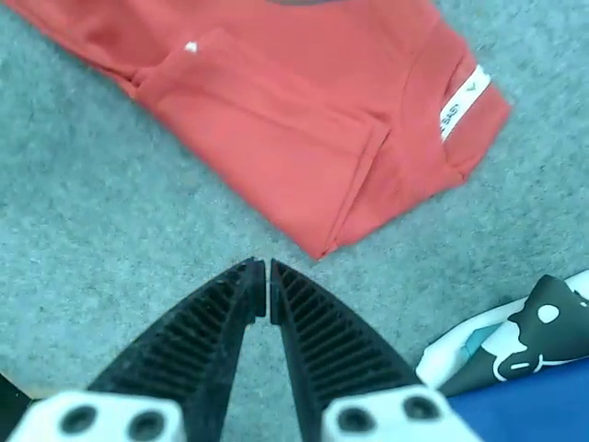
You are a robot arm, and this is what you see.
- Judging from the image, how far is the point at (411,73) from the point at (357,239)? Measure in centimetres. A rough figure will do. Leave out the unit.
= 10
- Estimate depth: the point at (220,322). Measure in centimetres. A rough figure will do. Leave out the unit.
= 11
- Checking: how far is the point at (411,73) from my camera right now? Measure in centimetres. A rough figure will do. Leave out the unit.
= 23
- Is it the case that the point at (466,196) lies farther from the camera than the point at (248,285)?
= yes
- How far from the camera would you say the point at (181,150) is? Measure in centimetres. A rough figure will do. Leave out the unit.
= 23
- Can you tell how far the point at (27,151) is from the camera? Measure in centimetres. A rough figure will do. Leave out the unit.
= 22
